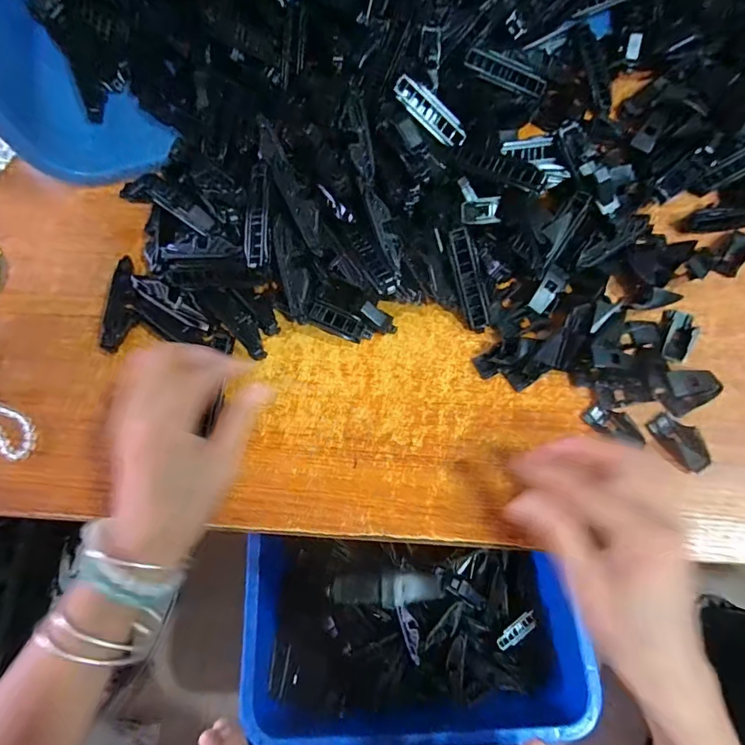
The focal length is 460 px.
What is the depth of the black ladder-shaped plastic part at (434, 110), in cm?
36.1
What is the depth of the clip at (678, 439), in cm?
31.2
